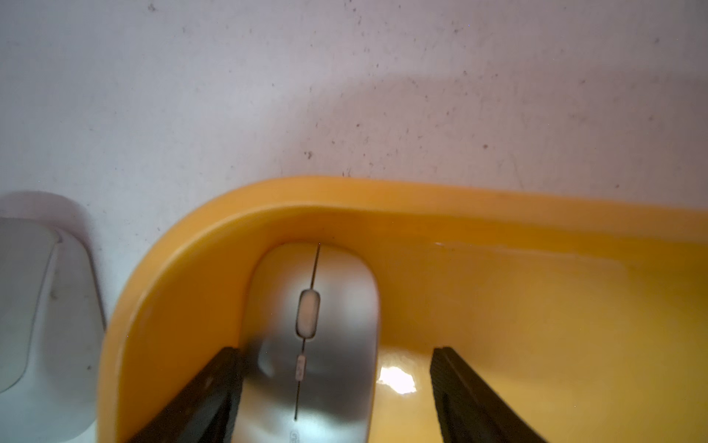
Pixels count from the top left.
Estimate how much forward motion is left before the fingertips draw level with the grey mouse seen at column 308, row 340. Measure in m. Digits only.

0.007

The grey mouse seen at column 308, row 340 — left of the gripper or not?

yes

